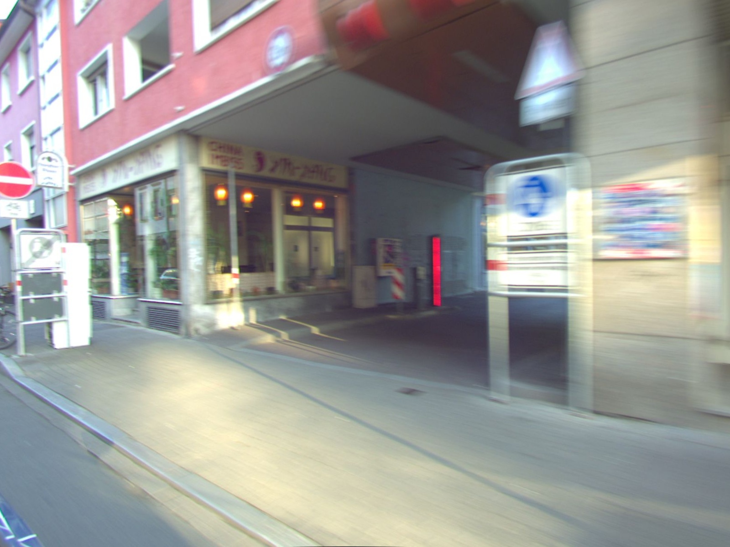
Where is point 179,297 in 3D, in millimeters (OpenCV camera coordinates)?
(-3574, 452, 8689)

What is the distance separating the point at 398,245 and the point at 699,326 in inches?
378

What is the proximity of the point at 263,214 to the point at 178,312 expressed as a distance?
9.44 m

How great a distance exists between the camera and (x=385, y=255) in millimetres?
12426

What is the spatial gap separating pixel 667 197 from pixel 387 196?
9933mm

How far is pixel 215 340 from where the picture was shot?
8282mm

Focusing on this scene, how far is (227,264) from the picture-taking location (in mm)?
9121

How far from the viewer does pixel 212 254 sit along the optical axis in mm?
9277

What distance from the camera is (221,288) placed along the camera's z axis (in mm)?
9377

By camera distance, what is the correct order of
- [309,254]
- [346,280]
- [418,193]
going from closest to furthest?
[346,280] < [418,193] < [309,254]

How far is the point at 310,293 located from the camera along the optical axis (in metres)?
10.9

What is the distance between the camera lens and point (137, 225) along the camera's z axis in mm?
11927

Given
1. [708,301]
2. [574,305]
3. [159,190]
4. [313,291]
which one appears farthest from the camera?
[574,305]

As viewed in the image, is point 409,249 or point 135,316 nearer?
point 135,316

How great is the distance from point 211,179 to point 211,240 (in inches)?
47.3

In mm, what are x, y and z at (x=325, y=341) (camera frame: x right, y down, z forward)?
(-705, 1183, 8184)

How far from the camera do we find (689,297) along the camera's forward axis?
348 cm

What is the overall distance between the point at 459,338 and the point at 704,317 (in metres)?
4.83

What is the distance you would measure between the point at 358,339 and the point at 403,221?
20.2ft

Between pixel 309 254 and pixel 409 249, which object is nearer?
pixel 409 249

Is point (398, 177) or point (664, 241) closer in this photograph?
point (664, 241)

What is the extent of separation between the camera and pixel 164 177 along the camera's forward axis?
9077mm

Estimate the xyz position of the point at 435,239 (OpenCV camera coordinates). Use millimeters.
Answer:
(1883, -870, 12278)
